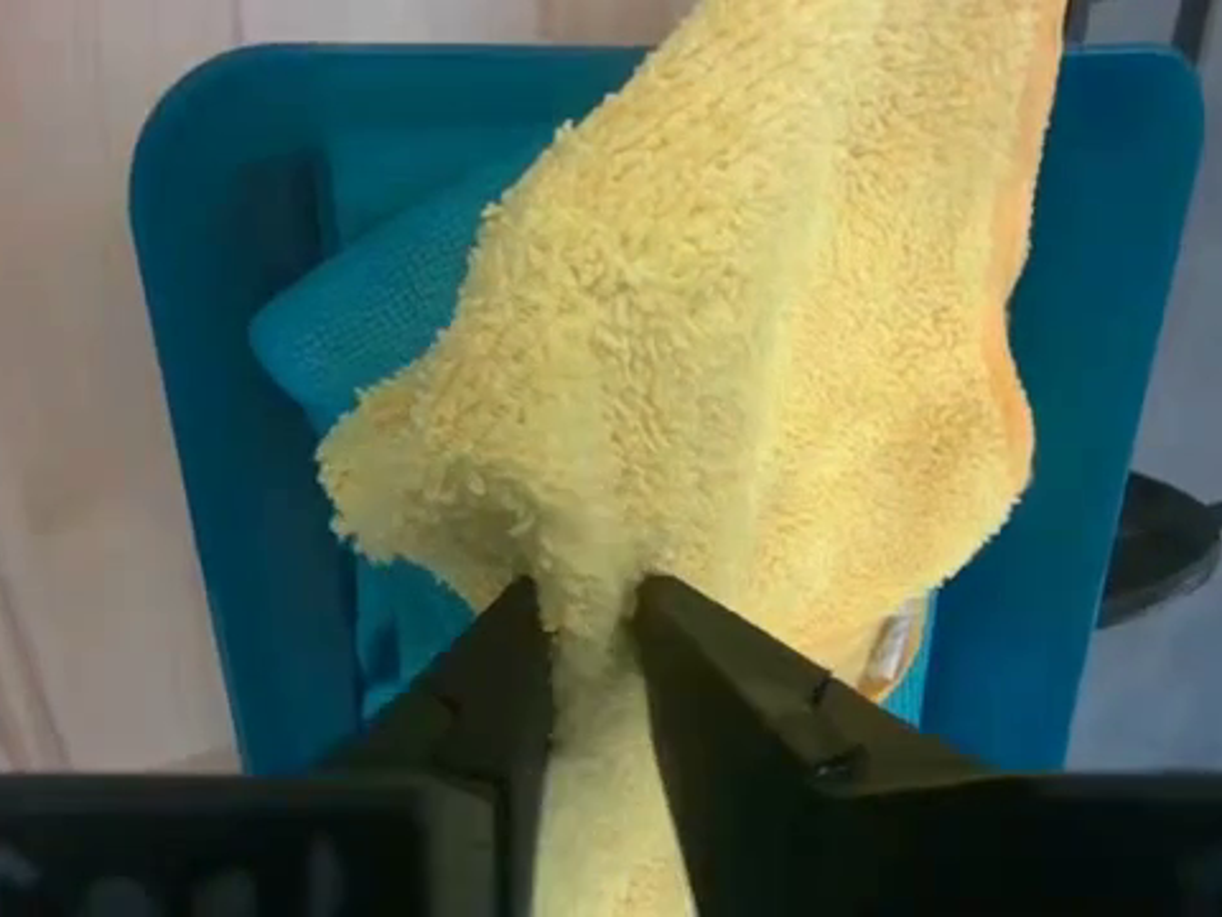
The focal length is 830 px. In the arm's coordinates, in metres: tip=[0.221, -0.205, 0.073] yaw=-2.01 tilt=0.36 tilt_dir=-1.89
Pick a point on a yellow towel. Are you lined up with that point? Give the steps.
Yellow towel: at (767, 332)
Going straight down, the gripper lands at: (595, 601)
Offset right in the image ≈ 0.022 m
Offset up in the image ≈ 0.035 m
Image right, in the arm's axes = (cos(yaw), sin(yaw)) = (cos(-2.01), sin(-2.01)) = (-0.425, -0.905)
Image up, in the arm's axes = (-sin(yaw), cos(yaw)) = (0.905, -0.425)
Move = offset right * image right + offset up * image up = 0.022 * (-0.425, -0.905) + 0.035 * (0.905, -0.425) = (0.022, -0.035) m
New position = tip + move = (0.221, -0.205) + (0.022, -0.035) = (0.243, -0.240) m
Length of the move = sqrt(0.022^2 + (-0.035)^2) = 0.041 m
Lined up (within 0.02 m)? 0.041 >= 0.02, so no
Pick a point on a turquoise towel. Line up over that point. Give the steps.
Turquoise towel: at (375, 322)
Going straight down, the gripper lands at: (595, 601)
Offset right in the image ≈ -0.016 m
Offset up in the image ≈ 0.030 m
Image right, in the arm's axes = (cos(yaw), sin(yaw)) = (cos(-2.01), sin(-2.01)) = (-0.425, -0.905)
Image up, in the arm's axes = (-sin(yaw), cos(yaw)) = (0.905, -0.425)
Move = offset right * image right + offset up * image up = -0.016 * (-0.425, -0.905) + 0.030 * (0.905, -0.425) = (0.034, 0.002) m
New position = tip + move = (0.221, -0.205) + (0.034, 0.002) = (0.255, -0.203) m
Length of the move = sqrt(0.034^2 + 0.002^2) = 0.034 m
Lined up before moving (within 0.02 m)? 0.034 >= 0.02, so no
